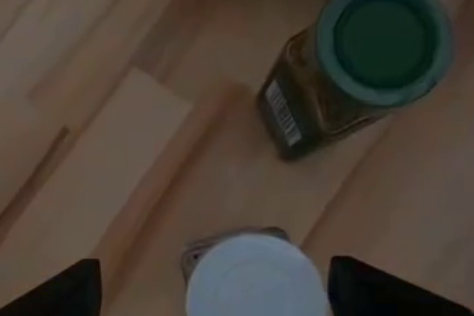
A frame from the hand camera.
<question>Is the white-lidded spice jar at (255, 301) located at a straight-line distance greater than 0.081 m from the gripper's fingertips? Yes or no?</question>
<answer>no</answer>
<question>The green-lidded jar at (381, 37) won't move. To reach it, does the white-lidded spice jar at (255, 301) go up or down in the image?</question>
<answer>up</answer>
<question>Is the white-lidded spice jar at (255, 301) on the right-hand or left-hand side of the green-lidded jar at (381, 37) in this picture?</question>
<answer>left</answer>
